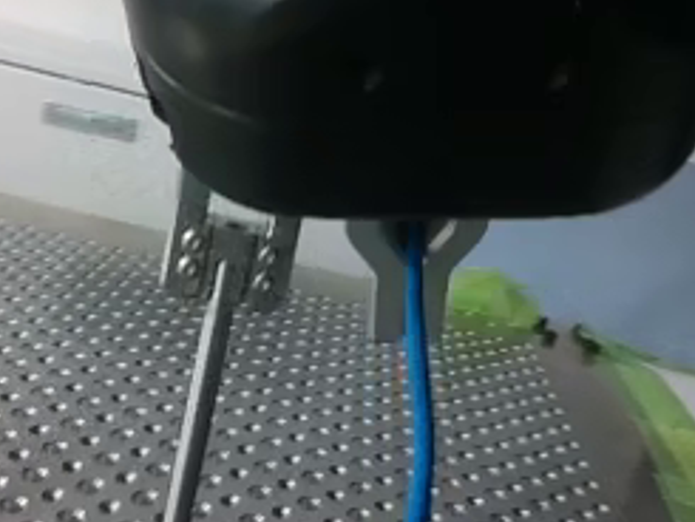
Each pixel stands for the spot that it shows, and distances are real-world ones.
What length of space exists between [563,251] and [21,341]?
56.8 cm

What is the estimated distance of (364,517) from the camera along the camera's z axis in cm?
33.3

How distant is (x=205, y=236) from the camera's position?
215mm

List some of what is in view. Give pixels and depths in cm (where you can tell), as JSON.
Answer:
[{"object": "thin post", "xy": [197, 407], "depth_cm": 22.9}, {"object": "blue cable", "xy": [418, 449]}, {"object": "metal clip", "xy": [225, 259], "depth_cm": 21.7}]

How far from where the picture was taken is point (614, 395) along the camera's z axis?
0.524 meters

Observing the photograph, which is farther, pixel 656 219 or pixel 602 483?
pixel 656 219

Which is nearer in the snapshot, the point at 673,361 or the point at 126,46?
the point at 673,361

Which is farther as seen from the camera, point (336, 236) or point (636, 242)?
point (336, 236)

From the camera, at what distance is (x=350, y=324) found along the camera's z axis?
53.3 cm

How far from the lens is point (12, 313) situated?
43.3 centimetres

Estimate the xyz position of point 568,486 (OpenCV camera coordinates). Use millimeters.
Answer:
(102, 104, 396)

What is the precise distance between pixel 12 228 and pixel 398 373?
27.0 cm

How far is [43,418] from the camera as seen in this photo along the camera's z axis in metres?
0.345

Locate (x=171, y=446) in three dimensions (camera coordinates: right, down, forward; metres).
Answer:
(-0.072, 0.076, 0.349)

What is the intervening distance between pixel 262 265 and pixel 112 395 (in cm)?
18.8

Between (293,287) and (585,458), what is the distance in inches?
8.96

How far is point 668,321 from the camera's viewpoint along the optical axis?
29.47 inches

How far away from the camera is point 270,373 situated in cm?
43.9
